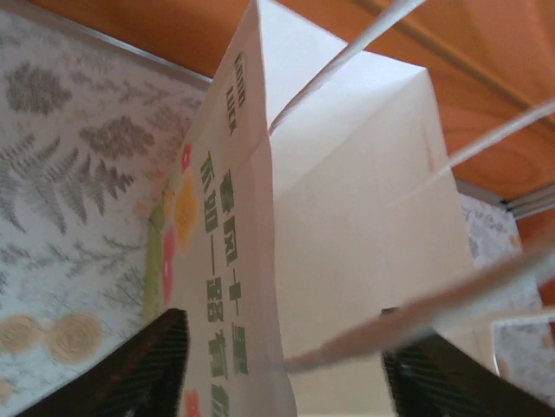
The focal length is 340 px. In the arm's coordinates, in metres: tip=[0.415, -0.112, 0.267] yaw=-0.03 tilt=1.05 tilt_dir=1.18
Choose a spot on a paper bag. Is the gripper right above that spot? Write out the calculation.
Paper bag: at (351, 203)
Going straight down, the gripper lands at: (128, 366)
Gap right in the picture: about 0.098 m
Gap up in the picture: about 0.098 m
Picture right, in the arm's axes = (cos(yaw), sin(yaw)) = (cos(-0.03), sin(-0.03)) = (1.000, -0.030)
Picture up, in the arm's axes = (-sin(yaw), cos(yaw)) = (0.030, 1.000)
Move = gap right * picture right + gap up * picture up = 0.098 * (1.000, -0.030) + 0.098 * (0.030, 1.000) = (0.101, 0.095) m
Target = tip + move = (0.415, -0.112) + (0.101, 0.095) = (0.516, -0.017) m
Distance to move = sqrt(0.101^2 + 0.095^2) = 0.139 m
Lined up (within 0.02 m)? 0.139 >= 0.02, so no
